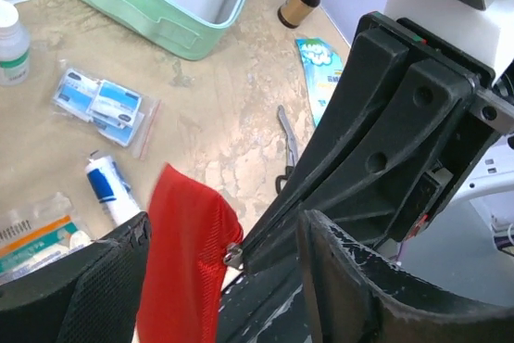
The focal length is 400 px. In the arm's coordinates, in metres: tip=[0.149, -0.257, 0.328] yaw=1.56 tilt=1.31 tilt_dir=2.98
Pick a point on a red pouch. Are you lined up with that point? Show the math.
Red pouch: at (195, 226)
Where the gripper would land if it went straight down: (197, 238)
Gap right in the image ≈ 0.000 m
Gap up in the image ≈ 0.006 m
Image right, in the arm's axes = (cos(yaw), sin(yaw)) = (cos(1.56), sin(1.56)) = (0.011, 1.000)
Image up, in the arm's axes = (-sin(yaw), cos(yaw)) = (-1.000, 0.011)
Move = gap right * image right + gap up * image up = 0.000 * (0.011, 1.000) + 0.006 * (-1.000, 0.011) = (-0.006, 0.000) m
Target = tip + move = (0.149, -0.257) + (-0.006, 0.000) = (0.143, -0.257) m
Length of the move = sqrt((-0.006)^2 + 0.000^2) = 0.006 m
Lined up (within 0.02 m)? 0.006 < 0.02, so yes
